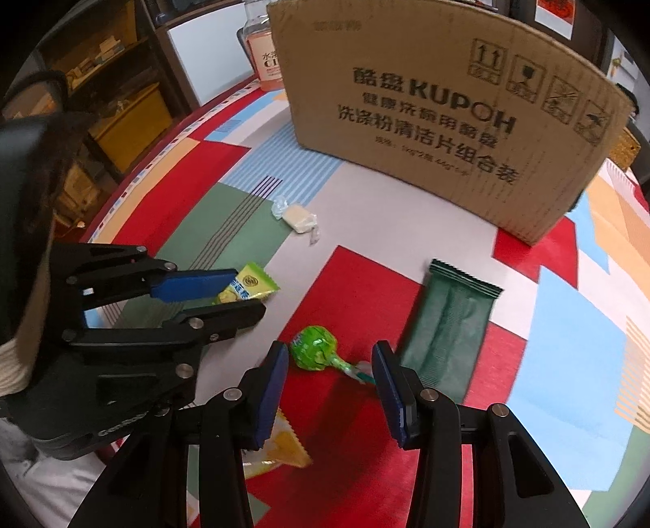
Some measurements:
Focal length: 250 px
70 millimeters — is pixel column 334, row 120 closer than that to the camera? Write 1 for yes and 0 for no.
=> 0
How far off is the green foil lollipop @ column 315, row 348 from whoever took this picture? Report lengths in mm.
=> 126 millimeters
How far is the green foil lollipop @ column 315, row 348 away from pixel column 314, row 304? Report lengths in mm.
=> 39 millimeters
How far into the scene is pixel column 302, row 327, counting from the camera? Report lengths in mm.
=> 154 millimeters
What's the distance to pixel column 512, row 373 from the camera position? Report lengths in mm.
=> 123 millimeters
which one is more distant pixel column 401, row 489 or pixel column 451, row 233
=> pixel column 451, row 233
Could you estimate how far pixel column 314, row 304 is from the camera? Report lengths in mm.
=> 159 millimeters
